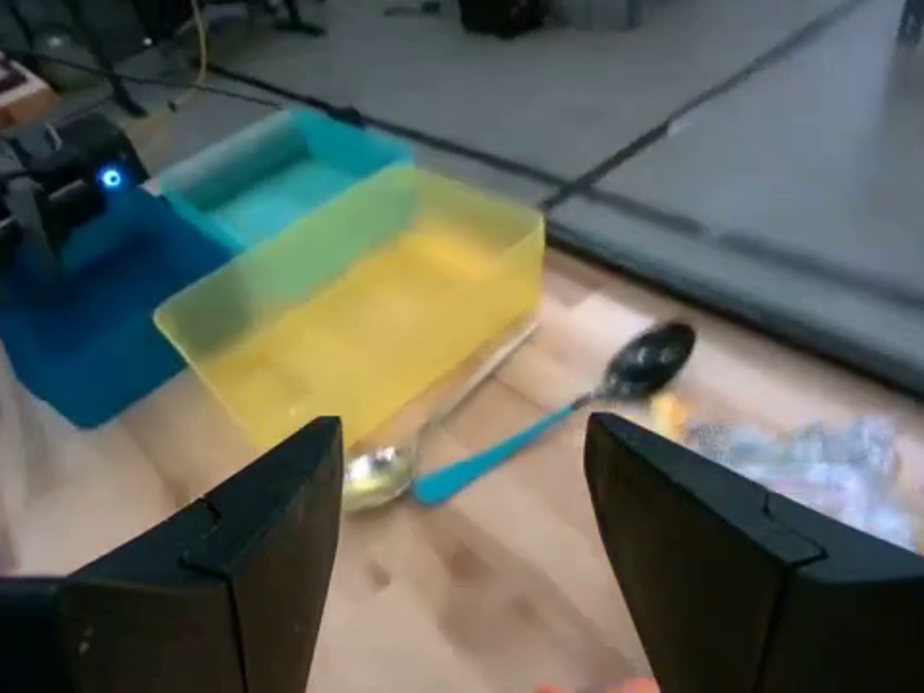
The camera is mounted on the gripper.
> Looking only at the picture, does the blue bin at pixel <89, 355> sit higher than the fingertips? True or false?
true
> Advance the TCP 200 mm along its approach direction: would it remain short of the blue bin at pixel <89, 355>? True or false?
true
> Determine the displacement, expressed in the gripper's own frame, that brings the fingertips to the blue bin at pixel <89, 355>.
left: 253 mm, then down: 114 mm, then forward: 330 mm
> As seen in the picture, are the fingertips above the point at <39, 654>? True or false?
true
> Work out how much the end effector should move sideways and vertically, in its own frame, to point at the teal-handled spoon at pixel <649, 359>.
right: 134 mm, then down: 92 mm
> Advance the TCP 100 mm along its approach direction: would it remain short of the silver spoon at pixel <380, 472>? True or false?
true
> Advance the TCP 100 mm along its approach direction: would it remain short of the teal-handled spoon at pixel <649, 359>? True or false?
true
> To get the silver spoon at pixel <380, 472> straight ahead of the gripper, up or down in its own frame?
down
